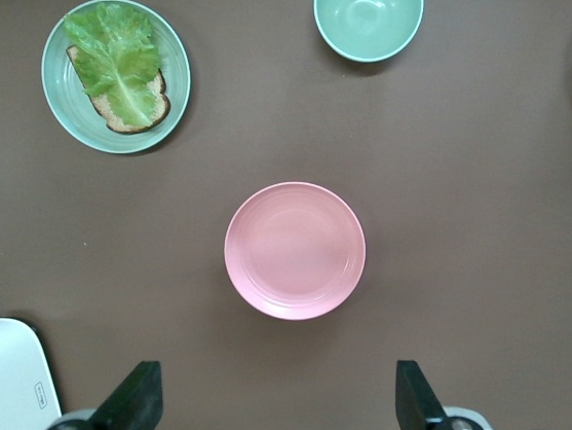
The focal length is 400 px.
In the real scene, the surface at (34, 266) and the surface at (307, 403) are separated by 46.2 cm, point to point.
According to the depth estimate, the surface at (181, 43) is 53.6 cm from the camera.
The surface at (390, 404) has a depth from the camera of 60.4 cm.
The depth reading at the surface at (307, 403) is 61.2 cm.
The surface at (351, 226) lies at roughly 55.6 cm from the camera.
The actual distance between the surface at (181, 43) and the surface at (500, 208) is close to 49.8 cm.
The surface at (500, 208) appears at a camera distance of 55.6 cm.
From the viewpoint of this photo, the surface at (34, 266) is 60.8 cm away.
